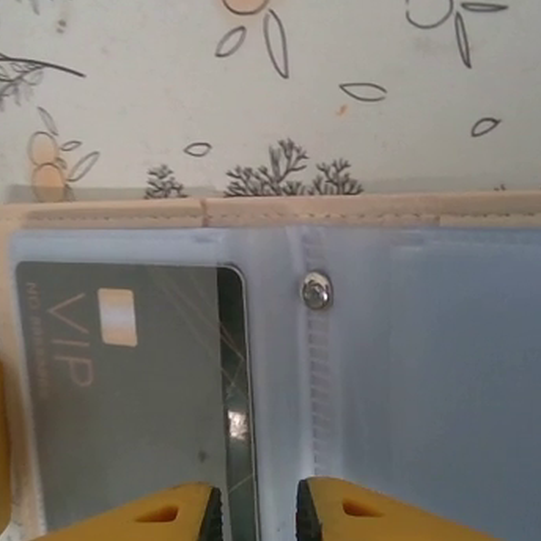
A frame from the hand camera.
What move in the plane normal to the approach direction makes the tool tip face the dark grey-teal credit card at 129,381 head-on? Answer in meters. Digits only. Use signs: + is right and down.

-0.026, -0.001

How far should the end effector advance along its axis to be level with the dark grey-teal credit card at 129,381? Answer in meters. Digits only.

0.032

